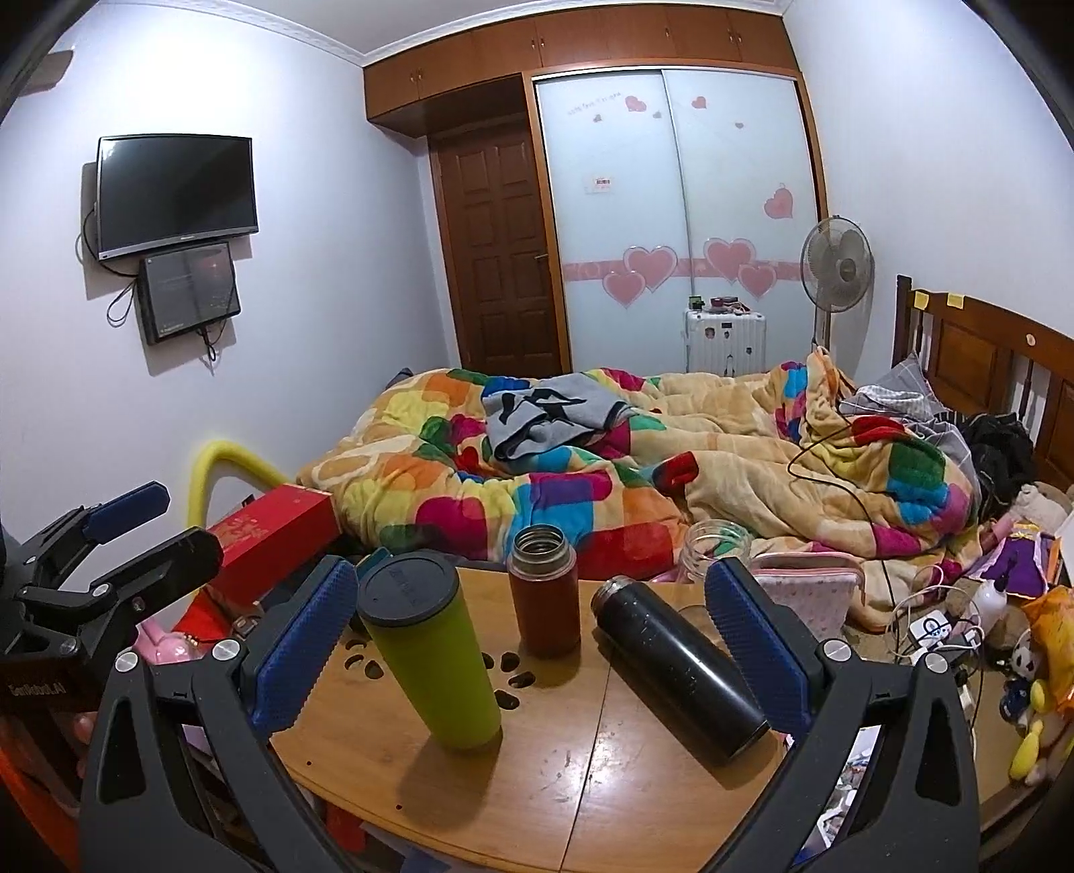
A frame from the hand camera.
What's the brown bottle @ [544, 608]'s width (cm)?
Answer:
In reality, the brown bottle @ [544, 608] is 5.9 cm wide.
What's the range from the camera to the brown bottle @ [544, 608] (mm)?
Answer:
Relative to the camera, the brown bottle @ [544, 608] sits at a depth of 342 mm.
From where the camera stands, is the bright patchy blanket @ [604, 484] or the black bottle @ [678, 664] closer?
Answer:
Looking at the bright patchy blanket @ [604, 484] and the black bottle @ [678, 664], what sits nearer the lens is the black bottle.
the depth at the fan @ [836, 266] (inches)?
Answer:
The fan @ [836, 266] appears at a camera distance of 49.7 in.
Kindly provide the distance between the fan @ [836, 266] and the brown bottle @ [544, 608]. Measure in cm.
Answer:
The fan @ [836, 266] and the brown bottle @ [544, 608] are 181.8 cm apart.
